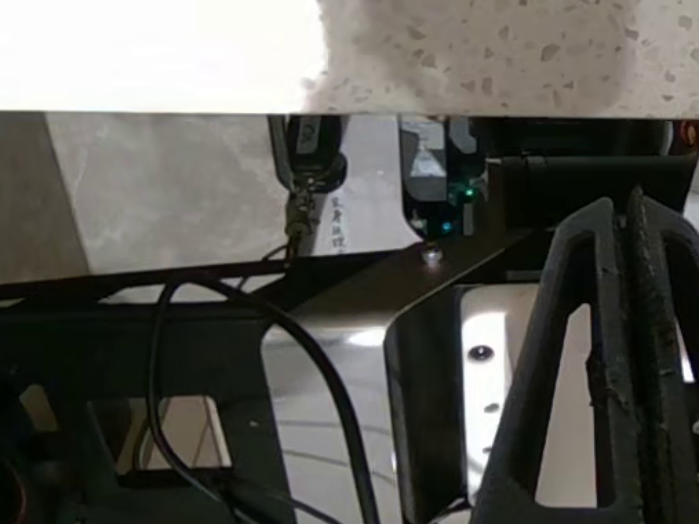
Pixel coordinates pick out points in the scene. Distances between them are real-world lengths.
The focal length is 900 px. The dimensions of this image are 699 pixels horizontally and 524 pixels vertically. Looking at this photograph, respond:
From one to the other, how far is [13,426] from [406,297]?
0.592ft

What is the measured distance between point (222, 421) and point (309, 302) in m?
0.072

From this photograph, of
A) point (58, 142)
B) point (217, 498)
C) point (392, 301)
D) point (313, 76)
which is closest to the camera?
point (313, 76)

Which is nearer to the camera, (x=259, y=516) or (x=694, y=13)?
(x=694, y=13)

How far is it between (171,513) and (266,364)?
4.67 inches

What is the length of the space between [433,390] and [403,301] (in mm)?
49

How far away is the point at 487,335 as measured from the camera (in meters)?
0.386

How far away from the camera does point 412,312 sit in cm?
38.7

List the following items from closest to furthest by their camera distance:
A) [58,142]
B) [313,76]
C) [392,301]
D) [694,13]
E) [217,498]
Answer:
[694,13] → [313,76] → [392,301] → [217,498] → [58,142]

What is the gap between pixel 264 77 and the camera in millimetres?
246

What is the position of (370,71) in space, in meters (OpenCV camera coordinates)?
(0.006, -0.050, 0.241)

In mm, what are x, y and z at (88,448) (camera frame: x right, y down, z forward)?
(-115, 86, 448)

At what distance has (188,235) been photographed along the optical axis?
4.489 ft

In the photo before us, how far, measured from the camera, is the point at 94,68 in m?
0.250

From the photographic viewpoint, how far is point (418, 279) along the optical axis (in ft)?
1.315

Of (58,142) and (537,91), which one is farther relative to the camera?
(58,142)

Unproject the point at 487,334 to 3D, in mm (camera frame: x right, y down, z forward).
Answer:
(60, 31, 385)

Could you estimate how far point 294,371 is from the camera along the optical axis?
396 millimetres

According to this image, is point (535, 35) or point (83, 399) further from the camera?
point (83, 399)

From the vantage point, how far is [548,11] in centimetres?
22.5

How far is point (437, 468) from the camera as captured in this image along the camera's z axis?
440 millimetres

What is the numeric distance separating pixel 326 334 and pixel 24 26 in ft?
0.593

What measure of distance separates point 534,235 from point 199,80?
209 mm
